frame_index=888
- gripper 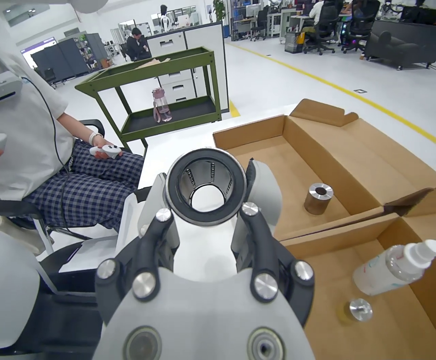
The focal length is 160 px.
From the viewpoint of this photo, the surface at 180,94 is 1.84 m away.
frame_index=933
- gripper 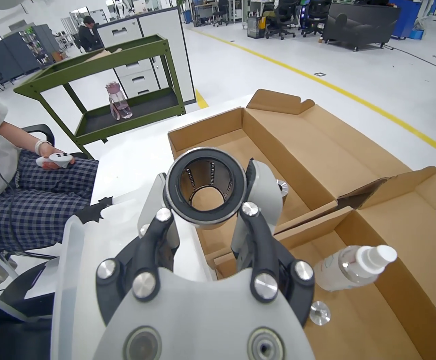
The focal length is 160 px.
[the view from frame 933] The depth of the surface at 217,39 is 4.00 m.
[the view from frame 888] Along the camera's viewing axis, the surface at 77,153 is 0.66 m out.
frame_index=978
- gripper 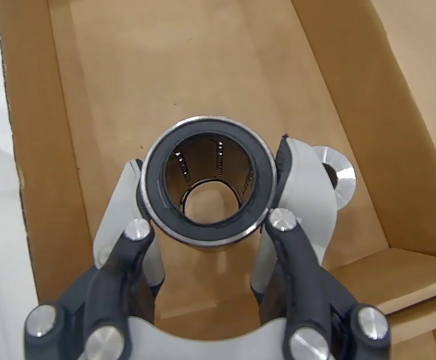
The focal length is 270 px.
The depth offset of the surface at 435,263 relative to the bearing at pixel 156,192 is 0.04 m.
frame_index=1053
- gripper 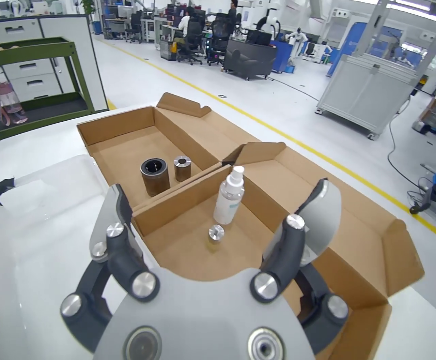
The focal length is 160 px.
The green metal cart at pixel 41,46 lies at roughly 0.60 m from the camera.
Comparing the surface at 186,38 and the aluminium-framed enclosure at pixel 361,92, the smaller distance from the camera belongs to the aluminium-framed enclosure at pixel 361,92.
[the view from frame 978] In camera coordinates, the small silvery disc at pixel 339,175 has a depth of 0.15 m.
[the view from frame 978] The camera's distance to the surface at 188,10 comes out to 0.22 m.
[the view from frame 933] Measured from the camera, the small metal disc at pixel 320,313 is 0.17 m away.
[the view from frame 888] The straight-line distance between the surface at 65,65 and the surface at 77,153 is 6.02 m.
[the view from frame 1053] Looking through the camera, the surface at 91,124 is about 0.42 m away.
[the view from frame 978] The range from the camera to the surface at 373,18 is 0.15 m.
